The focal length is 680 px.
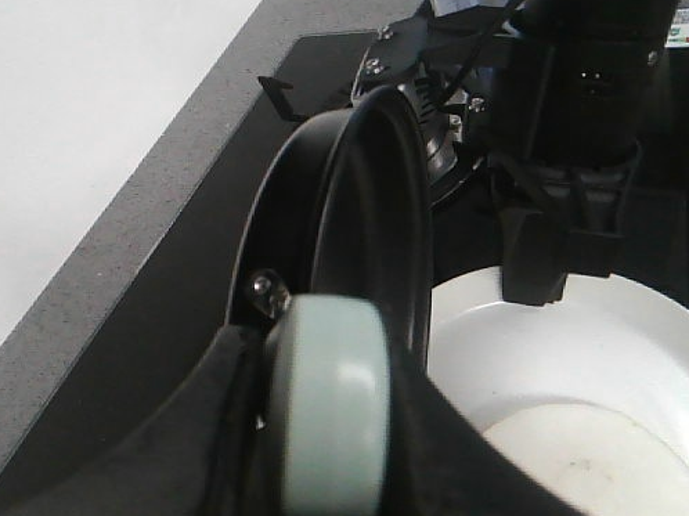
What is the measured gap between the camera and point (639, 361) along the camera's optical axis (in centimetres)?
33.8

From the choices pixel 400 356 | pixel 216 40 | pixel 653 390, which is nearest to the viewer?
pixel 400 356

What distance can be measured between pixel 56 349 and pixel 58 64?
24.5cm

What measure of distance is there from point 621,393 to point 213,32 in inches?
22.42

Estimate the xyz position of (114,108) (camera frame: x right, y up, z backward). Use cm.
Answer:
(-21.9, 14.2, -63.3)

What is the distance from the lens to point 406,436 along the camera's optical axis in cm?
8.5

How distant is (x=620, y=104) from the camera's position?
0.271 metres

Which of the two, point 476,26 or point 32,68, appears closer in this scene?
point 476,26

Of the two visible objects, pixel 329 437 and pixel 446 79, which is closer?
pixel 329 437

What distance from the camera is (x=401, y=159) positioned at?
9.86 inches

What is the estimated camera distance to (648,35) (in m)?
0.256

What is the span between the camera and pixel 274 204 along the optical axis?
0.157 m

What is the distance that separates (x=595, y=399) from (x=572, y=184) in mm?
124

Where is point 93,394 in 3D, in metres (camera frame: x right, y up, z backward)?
(-0.190, -0.103, -0.514)

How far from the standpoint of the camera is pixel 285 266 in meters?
0.148

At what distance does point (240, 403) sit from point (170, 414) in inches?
0.42

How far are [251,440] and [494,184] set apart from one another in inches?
9.07

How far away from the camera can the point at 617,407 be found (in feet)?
1.104

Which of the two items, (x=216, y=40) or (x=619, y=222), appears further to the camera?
(x=216, y=40)

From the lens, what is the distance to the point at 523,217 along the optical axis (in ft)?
0.997

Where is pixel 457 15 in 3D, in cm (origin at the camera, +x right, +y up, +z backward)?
(4.9, 10.6, -29.5)

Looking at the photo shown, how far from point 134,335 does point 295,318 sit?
18.31 inches

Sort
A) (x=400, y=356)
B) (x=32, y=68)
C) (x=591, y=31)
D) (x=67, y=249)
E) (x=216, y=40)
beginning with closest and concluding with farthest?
(x=400, y=356) < (x=591, y=31) < (x=32, y=68) < (x=67, y=249) < (x=216, y=40)
